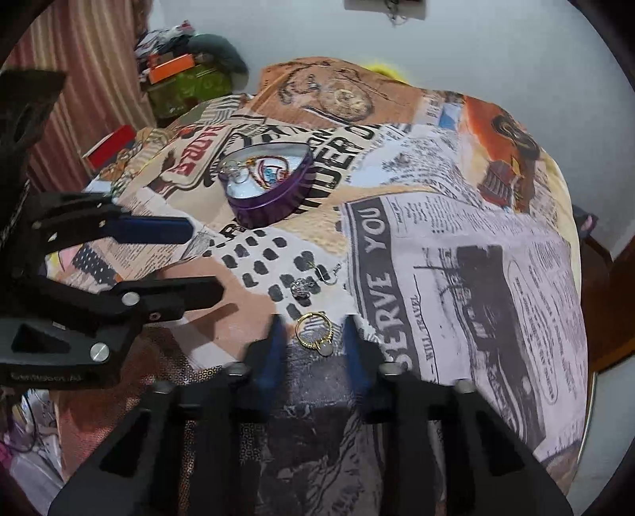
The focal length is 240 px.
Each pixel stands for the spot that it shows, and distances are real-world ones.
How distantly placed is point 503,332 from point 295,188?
20.9 centimetres

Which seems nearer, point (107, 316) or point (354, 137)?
point (107, 316)

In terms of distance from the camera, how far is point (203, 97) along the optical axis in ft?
3.940

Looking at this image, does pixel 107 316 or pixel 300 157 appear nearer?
pixel 107 316

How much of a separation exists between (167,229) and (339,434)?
0.148 m

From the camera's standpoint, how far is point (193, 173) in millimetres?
278

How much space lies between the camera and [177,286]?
0.098 meters

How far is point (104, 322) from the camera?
0.215ft

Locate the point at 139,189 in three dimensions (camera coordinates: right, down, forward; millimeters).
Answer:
(-235, -101, 268)

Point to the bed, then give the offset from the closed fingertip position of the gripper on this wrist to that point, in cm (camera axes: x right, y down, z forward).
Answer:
[457,278], offset (10.5, -2.5, 2.5)

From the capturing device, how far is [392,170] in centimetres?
24.2

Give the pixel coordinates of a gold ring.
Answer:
(314, 332)

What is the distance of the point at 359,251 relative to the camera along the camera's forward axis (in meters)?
0.156

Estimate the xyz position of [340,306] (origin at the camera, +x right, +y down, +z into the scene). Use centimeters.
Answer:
(1.7, 2.4, 13.4)

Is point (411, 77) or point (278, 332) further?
point (411, 77)

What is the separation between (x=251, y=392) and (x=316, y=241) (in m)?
0.108

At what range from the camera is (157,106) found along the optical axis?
1.202m

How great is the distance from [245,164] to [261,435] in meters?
0.235

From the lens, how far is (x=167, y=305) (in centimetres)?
9.1
